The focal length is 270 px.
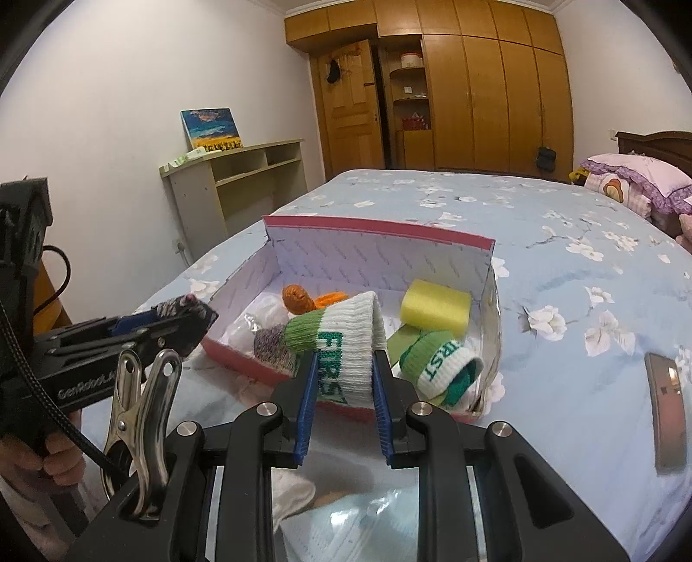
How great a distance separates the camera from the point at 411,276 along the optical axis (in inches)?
11.57

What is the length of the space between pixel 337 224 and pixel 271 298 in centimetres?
12.7

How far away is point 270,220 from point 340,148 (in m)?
3.264

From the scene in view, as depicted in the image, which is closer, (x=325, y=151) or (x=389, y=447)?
(x=389, y=447)

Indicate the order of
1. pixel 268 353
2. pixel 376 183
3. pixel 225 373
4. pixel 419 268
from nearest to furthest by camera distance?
pixel 268 353 < pixel 225 373 < pixel 419 268 < pixel 376 183

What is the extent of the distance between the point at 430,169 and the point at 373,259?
2786 millimetres

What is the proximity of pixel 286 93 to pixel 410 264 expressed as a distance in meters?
2.947

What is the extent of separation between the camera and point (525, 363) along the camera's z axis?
20.3 centimetres

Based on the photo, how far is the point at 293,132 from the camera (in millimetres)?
2502

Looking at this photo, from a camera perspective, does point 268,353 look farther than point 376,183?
No

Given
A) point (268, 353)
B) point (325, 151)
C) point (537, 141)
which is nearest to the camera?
point (268, 353)

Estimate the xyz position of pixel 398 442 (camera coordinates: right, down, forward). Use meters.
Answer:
(0.015, 0.043, 0.066)

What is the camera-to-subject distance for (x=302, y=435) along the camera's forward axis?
0.071 m

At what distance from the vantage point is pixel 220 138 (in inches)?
58.80

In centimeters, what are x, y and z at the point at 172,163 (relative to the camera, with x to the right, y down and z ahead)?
(-99.9, -72.9, 115.9)

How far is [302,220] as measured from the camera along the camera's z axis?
30.3 centimetres

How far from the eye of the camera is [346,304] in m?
0.129

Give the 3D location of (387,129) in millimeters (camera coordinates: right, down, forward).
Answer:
(500, -1967, 2810)

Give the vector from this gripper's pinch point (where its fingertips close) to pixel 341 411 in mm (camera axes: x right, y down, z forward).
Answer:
(-5, 59, 65)

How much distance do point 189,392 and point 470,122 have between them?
2937 millimetres

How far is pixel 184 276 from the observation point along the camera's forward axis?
430mm

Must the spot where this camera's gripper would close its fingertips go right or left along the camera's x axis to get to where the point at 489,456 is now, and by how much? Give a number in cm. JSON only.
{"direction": "right", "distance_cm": 3.9}

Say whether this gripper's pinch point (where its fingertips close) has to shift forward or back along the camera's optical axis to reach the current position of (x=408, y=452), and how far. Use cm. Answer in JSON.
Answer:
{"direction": "back", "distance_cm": 6.7}

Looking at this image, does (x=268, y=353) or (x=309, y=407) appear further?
(x=268, y=353)

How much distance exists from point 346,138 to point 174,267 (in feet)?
8.490

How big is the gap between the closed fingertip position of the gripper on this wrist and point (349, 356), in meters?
0.018

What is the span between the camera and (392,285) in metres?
0.314
